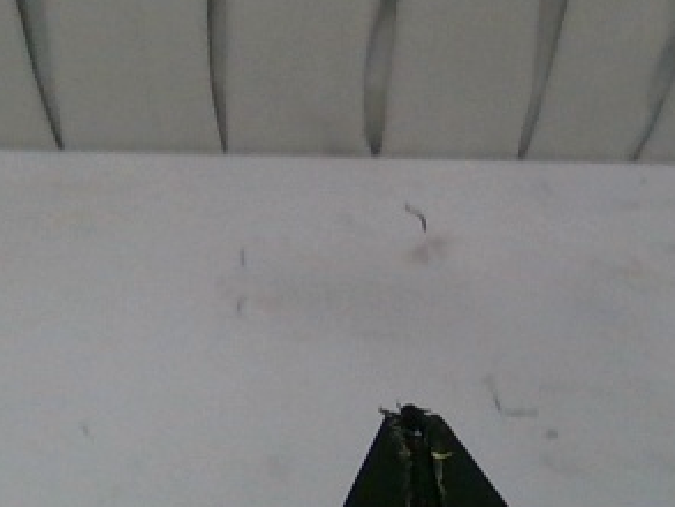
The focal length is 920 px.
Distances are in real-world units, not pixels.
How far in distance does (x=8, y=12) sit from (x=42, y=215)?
138mm

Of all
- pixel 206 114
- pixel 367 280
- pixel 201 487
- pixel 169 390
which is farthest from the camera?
pixel 206 114

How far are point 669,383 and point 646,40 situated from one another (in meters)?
0.26

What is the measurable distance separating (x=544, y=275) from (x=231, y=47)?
0.26 meters

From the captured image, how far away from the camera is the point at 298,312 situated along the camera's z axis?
0.54 meters

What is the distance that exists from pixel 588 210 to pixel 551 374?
7.27 inches

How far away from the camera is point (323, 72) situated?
64.6 centimetres

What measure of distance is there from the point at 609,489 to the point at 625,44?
1.076 ft

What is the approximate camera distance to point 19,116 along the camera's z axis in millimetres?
663

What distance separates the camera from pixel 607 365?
50.8cm

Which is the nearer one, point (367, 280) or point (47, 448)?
point (47, 448)

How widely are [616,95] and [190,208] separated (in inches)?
12.36

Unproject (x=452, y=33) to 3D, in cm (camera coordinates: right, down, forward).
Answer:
(7.8, -14.9, 61.8)

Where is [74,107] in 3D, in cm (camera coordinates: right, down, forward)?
(-19.1, -10.7, 66.0)

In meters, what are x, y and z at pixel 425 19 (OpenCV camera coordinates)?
(0.058, -0.157, 0.611)

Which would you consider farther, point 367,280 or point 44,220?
point 44,220

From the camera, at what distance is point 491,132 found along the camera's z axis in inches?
26.80

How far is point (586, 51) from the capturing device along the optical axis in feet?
2.07

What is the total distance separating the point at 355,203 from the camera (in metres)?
0.64

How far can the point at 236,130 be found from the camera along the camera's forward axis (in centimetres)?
68.0

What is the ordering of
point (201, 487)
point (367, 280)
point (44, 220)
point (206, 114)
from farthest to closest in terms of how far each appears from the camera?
point (206, 114) → point (44, 220) → point (367, 280) → point (201, 487)

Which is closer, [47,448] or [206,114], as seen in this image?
[47,448]

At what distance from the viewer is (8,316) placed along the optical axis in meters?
0.52
